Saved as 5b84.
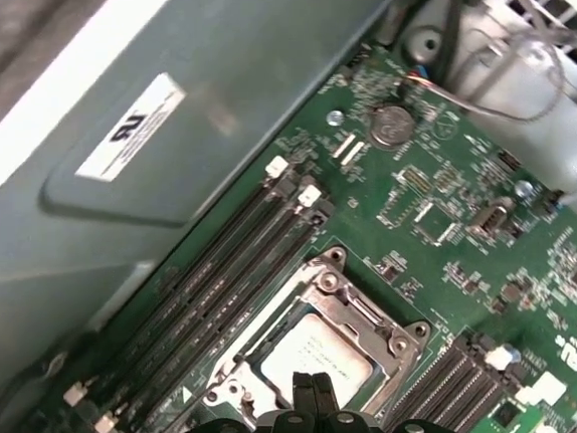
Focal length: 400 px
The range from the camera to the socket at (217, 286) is 7.8 in.
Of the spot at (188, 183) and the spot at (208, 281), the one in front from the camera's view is the spot at (188, 183).
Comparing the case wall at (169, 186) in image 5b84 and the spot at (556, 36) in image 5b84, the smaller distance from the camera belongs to the case wall at (169, 186) in image 5b84.
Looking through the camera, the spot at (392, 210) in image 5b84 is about 7.9 in away.
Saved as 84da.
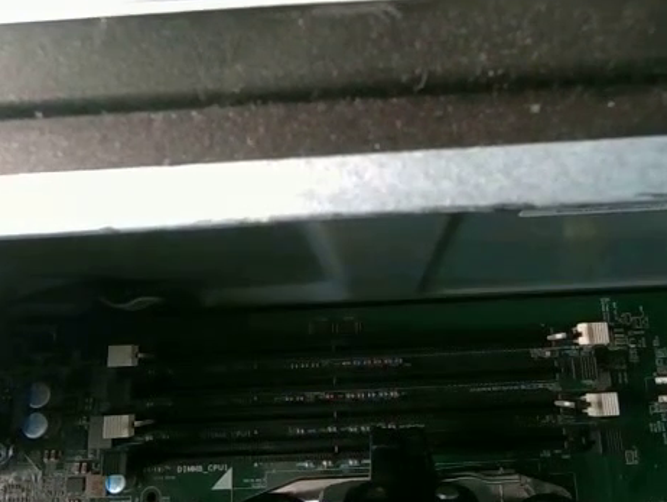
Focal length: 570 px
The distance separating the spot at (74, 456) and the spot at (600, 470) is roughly 6.6 in.
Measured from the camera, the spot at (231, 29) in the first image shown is 3.9 in away.
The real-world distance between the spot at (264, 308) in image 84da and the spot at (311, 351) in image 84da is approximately 0.8 in.
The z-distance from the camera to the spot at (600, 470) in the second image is 6.9 in.
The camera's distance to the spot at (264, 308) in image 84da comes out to 7.5 in.
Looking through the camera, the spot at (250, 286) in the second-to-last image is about 7.7 in away.
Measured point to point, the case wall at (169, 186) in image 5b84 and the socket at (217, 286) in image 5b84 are 2.9 in apart.
